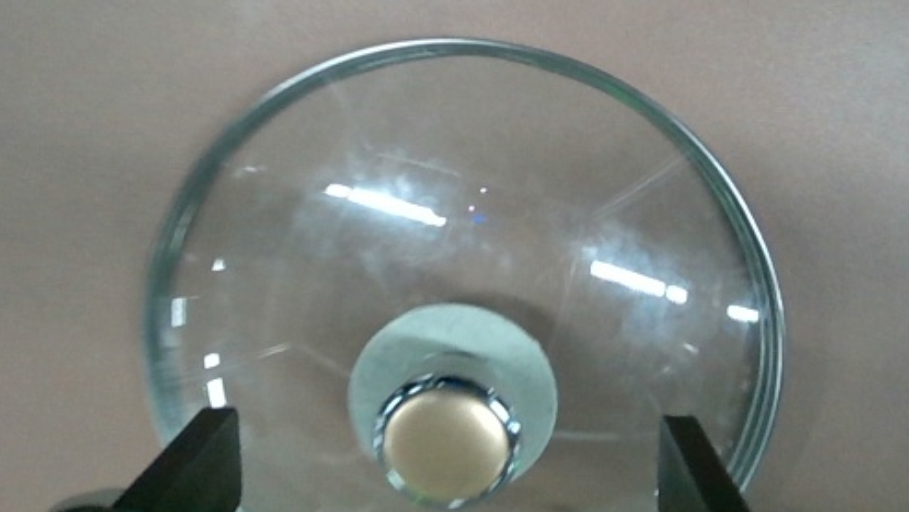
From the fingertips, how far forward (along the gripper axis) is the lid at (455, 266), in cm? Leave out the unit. 10.5
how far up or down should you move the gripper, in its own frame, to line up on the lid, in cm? 2.2 up
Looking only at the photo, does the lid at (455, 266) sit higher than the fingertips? yes
